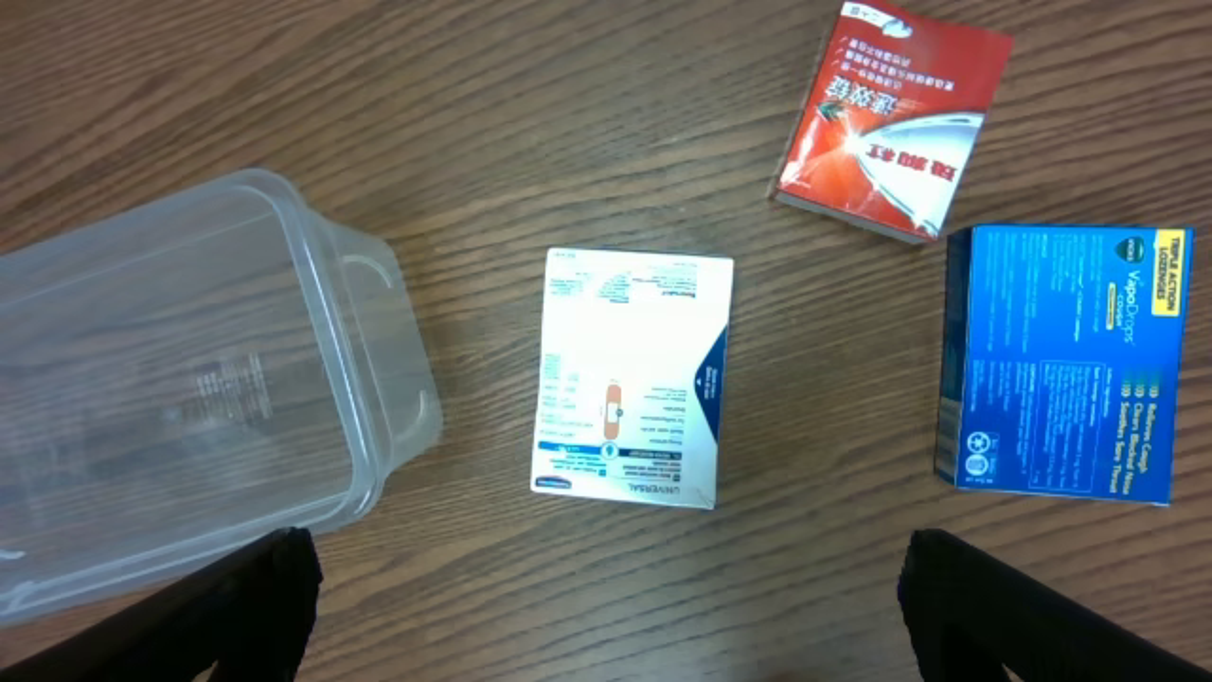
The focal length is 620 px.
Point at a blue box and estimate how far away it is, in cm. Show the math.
Position in the image: (1067, 294)
Opposite edges: (1051, 494), (1072, 227)
Size in the image = sqrt((1072 - 1051)^2 + (494 - 227)^2) = 268 px
Real size ≈ 11.0 cm
Distance from the camera = focal length * real size / size in the image = 620 * 11.0 / 268 = 25.4 cm
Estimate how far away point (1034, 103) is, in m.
0.275
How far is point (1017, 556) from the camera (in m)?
0.280
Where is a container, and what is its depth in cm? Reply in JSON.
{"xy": [220, 408], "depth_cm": 33.0}
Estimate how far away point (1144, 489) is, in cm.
24.8
